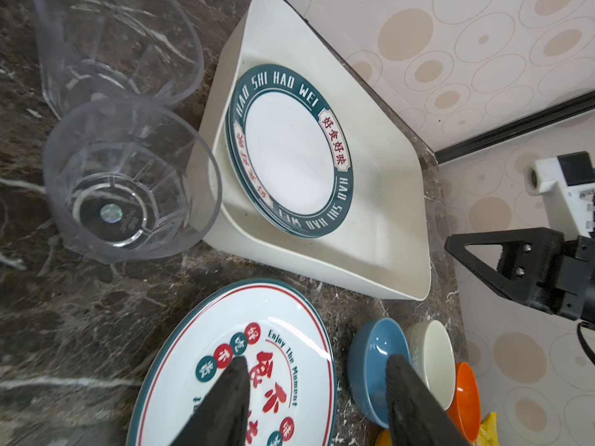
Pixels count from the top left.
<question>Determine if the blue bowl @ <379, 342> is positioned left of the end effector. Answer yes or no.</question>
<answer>no</answer>
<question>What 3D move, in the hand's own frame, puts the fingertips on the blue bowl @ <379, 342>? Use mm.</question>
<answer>92 millimetres right; 238 millimetres down; 211 millimetres forward</answer>
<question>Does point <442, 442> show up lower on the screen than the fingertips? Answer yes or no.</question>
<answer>yes</answer>
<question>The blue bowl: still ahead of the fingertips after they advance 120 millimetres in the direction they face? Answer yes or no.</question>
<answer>yes</answer>
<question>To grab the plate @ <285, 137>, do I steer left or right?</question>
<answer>left</answer>
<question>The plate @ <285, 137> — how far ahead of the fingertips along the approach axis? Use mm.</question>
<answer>286 millimetres</answer>
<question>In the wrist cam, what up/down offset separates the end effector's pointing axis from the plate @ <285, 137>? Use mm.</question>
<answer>13 millimetres up</answer>
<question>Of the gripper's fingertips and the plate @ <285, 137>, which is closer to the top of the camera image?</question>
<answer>the plate @ <285, 137></answer>
